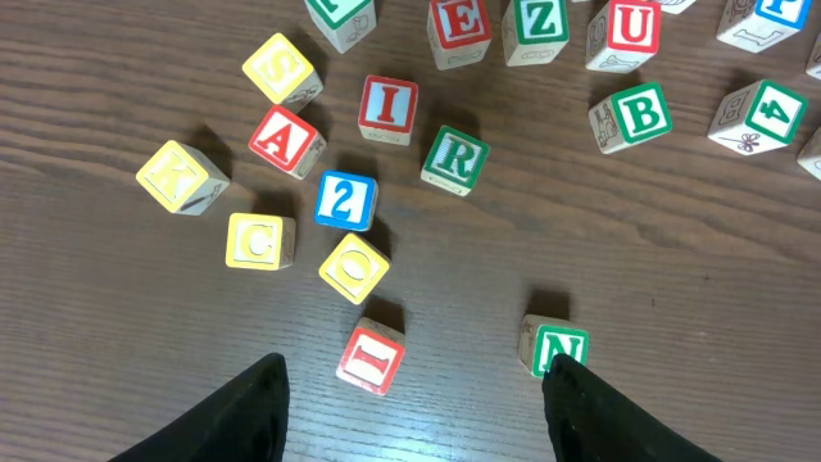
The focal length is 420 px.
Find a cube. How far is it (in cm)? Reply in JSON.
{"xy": [631, 119], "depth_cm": 23.5}
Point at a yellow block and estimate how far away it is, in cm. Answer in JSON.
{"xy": [354, 267], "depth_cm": 23.1}
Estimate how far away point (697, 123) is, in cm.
26.6
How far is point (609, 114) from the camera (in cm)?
24.2
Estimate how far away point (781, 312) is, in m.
0.266
